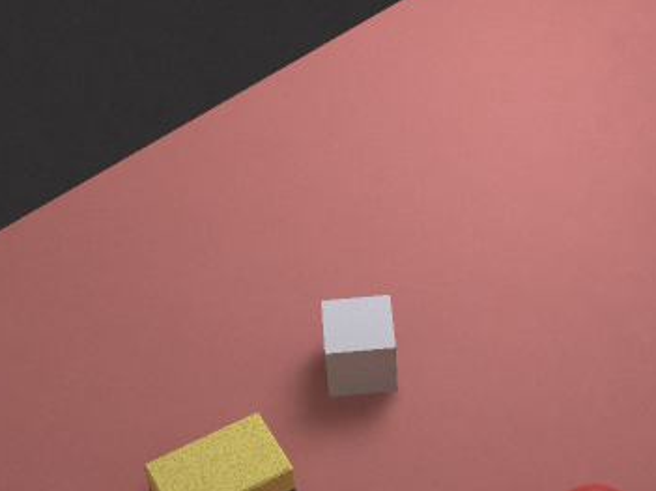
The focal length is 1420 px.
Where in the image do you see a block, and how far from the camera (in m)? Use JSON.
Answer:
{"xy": [359, 346], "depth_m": 1.186}

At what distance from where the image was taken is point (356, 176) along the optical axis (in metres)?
1.411

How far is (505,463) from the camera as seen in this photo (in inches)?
45.86

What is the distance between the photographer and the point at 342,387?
1.217 metres

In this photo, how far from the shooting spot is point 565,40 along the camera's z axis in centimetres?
153.9

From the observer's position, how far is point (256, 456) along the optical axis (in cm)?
114.5

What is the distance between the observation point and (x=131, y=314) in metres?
1.305

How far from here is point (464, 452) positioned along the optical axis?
1175 mm

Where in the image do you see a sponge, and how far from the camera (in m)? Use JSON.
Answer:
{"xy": [219, 478], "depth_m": 1.133}

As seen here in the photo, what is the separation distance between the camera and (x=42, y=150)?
2825mm
